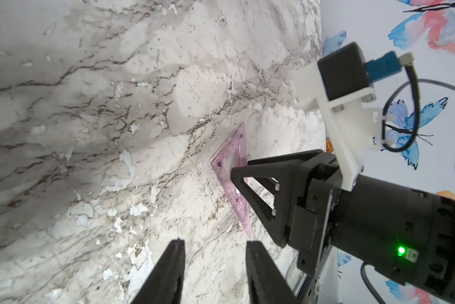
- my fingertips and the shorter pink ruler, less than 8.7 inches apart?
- yes
